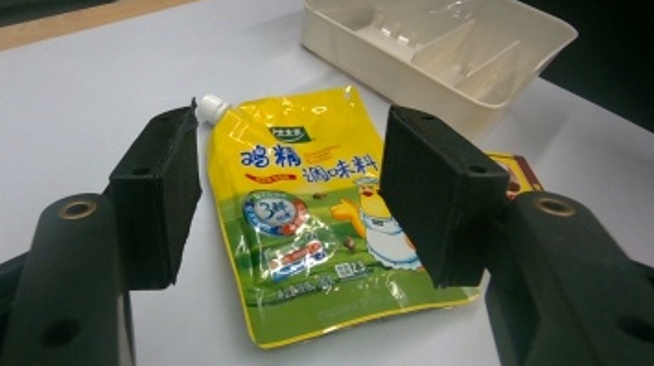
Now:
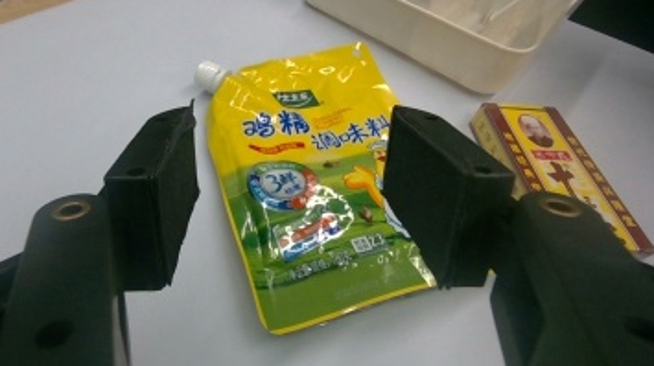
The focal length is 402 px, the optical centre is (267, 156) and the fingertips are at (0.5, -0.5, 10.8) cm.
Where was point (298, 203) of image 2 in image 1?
[288, 230]
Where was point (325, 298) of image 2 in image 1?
[308, 318]
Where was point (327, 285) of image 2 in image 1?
[311, 306]
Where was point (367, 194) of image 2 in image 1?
[351, 224]
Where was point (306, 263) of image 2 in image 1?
[293, 285]
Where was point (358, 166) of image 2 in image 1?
[344, 199]
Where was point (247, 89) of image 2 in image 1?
[246, 122]
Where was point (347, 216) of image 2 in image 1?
[332, 243]
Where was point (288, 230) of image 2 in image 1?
[278, 254]
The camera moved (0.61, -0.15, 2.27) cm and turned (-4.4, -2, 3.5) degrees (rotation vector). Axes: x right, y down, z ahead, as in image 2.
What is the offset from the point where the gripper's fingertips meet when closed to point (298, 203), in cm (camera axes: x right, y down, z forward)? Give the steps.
Same point in image 1: (288, 230)
Lens distortion: small
With the camera's turn undone = (288, 230) rotated by (4.4, 2, -3.5) degrees = (305, 197)
Shift in x = 305 - 298 = 7 px, too small to triangulate
Depth ≈ 22.3 cm
Right of the camera = (x - centre x) * depth / focal length = (298 - 267) * 22.3 / 402 = 1.7 cm
Down from the camera = (y - centre y) * depth / focal length = (203 - 156) * 22.3 / 402 = 2.6 cm
From the fingertips = (right, down, depth) - fingertips = (1.7, 2.6, 22.3) - (0.5, -0.5, 10.8) = (1.2, 3.1, 11.5) cm
If I closed now, would that point be between the fingertips? no
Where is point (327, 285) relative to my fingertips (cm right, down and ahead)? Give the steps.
Same point in image 1: (311, 306)
Lens distortion: small
With the camera's turn undone = (311, 306) rotated by (4.4, 2, -3.5) degrees = (332, 269)
Shift in y = 269 - 285 = -16 px
Pixels from centre = 269 - 156 = 113 px
Depth = (focal length * move down - pixels from centre * move ahead) / shift = (402 * (-0.15) - 113 * 2.27) / (-16) = (-60.3 - 256.51) / (-16) = -316.81 / (-16) = 19.8 cm
Right of the camera = (x - centre x) * depth / focal length = (327 - 267) * 19.8 / 402 = 3.0 cm
Down from the camera = (y - centre y) * depth / focal length = (285 - 156) * 19.8 / 402 = 6.4 cm
From the fingertips = (right, down, depth) - fingertips = (3.0, 6.4, 19.8) - (0.5, -0.5, 10.8) = (2.5, 6.9, 9.0) cm
If I closed now, would that point be between the fingertips? no
